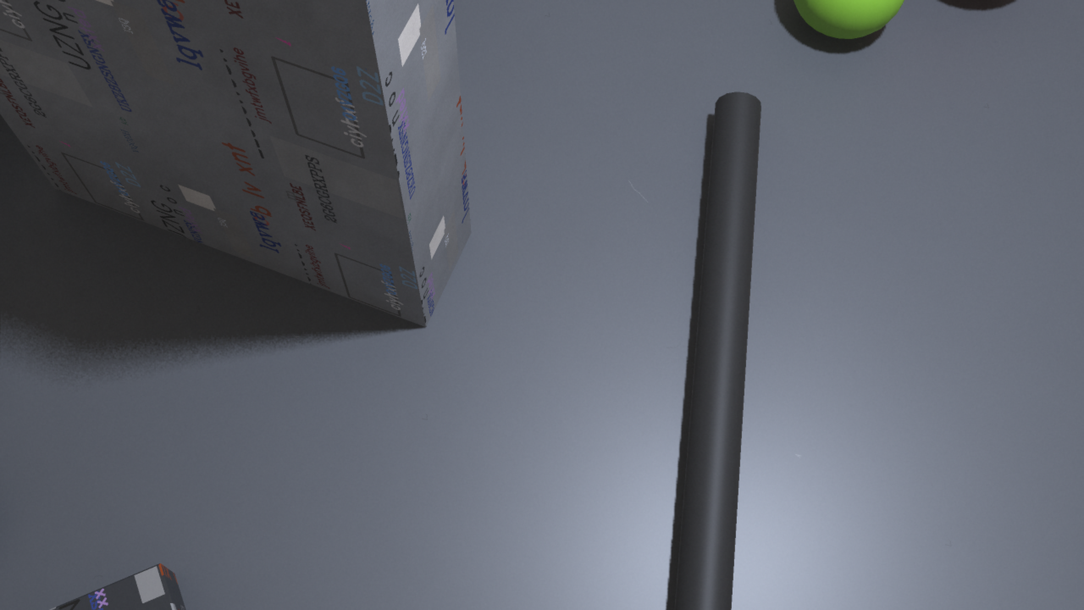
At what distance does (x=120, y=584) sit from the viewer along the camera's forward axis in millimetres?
476

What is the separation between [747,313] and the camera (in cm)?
54.1

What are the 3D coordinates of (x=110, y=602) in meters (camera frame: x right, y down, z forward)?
(-0.185, 0.127, 0.472)

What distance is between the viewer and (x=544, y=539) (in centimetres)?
51.2

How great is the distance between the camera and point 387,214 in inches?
18.03

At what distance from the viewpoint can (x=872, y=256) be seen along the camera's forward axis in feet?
1.897

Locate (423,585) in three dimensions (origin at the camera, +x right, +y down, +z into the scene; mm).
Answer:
(-54, 128, 502)

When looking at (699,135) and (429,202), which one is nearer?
(429,202)

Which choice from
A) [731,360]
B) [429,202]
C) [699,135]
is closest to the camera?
[429,202]

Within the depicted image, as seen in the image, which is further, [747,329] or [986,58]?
[986,58]

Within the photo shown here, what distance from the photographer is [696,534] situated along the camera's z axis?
1.609 ft

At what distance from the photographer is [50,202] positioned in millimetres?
581

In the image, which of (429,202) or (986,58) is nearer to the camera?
(429,202)

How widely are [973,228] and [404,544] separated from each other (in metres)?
0.338

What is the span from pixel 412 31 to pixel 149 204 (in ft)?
0.758

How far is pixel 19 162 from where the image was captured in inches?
23.28

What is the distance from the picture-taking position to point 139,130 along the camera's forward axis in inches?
18.85

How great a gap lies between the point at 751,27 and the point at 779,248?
0.145 m

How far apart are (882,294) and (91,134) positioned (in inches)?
15.48

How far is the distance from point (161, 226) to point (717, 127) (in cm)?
29.6

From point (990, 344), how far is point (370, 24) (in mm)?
369

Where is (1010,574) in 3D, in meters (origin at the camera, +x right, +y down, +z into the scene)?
(0.216, 0.124, 0.509)

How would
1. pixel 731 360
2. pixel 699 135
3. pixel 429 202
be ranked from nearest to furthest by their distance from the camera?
pixel 429 202, pixel 731 360, pixel 699 135
